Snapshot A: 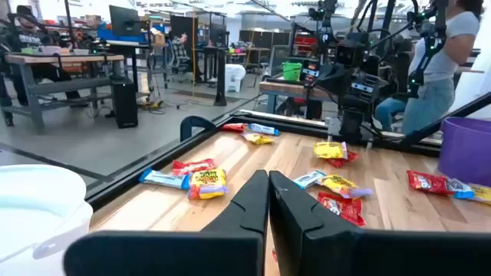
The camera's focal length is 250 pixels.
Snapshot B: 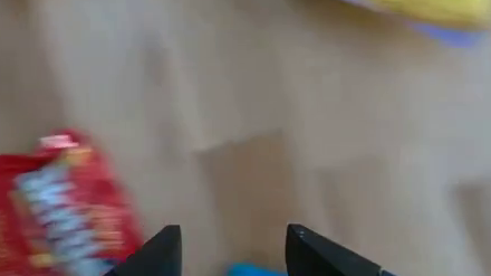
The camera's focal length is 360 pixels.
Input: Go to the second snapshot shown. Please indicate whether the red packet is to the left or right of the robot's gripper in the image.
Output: Left
